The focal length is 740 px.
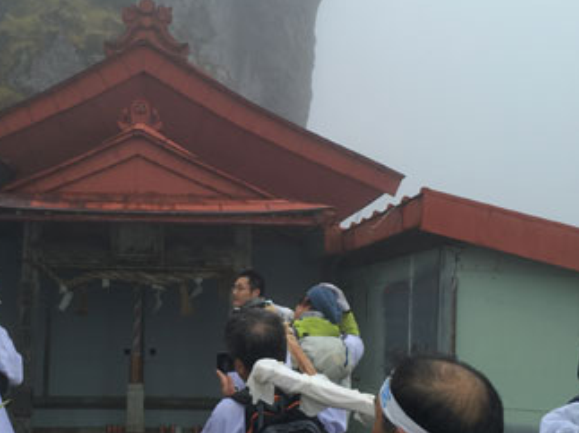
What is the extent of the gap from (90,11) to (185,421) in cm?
4431

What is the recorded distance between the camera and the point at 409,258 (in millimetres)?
7932

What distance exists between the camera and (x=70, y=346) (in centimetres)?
1049

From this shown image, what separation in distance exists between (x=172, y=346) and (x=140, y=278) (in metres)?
1.84

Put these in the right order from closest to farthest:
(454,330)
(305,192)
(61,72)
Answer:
(454,330) → (305,192) → (61,72)

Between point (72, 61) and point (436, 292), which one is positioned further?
point (72, 61)

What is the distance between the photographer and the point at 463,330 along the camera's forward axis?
6.49m

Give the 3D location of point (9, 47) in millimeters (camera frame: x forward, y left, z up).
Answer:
(42312, 16442, 9971)

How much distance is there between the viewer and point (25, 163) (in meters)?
10.7

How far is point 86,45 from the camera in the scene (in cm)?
4441

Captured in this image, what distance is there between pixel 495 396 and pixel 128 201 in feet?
24.5

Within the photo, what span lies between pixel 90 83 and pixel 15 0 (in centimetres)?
4064

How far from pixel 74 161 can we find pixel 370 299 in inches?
162

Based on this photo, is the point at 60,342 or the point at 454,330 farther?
the point at 60,342

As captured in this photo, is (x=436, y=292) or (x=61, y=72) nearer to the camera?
(x=436, y=292)

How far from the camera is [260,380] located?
2.65 metres

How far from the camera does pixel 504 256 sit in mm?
6618

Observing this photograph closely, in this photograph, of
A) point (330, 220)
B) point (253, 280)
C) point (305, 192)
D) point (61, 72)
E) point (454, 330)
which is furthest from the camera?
point (61, 72)

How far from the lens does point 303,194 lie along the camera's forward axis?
11179mm

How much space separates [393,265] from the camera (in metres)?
8.46

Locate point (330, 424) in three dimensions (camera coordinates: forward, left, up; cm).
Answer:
(331, -18, -92)

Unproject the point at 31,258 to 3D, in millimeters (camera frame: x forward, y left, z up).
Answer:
(9094, 3259, -532)

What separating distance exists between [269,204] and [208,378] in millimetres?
3241
